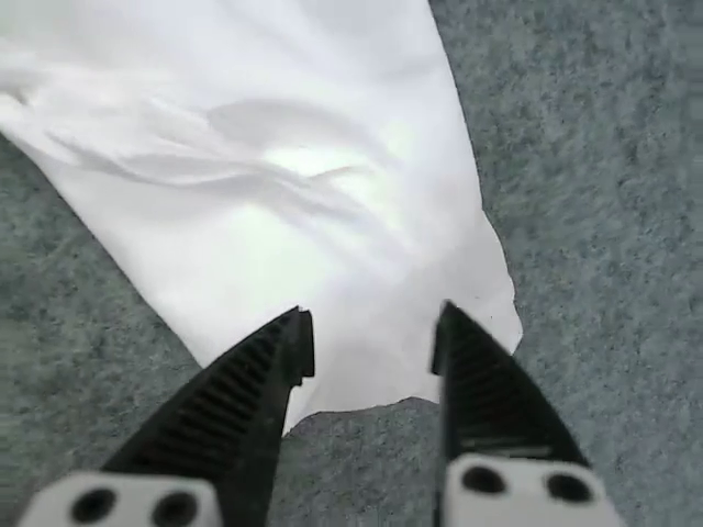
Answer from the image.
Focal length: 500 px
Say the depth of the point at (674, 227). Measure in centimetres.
The point at (674, 227) sits about 24.2 centimetres away.
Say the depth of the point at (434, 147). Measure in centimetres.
The point at (434, 147) sits about 18.6 centimetres away.
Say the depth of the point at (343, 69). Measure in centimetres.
The point at (343, 69) sits about 16.6 centimetres away.
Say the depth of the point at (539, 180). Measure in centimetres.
The point at (539, 180) sits about 20.8 centimetres away.
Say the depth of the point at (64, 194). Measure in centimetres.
The point at (64, 194) sits about 15.6 centimetres away.
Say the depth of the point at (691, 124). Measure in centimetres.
The point at (691, 124) sits about 22.1 centimetres away.
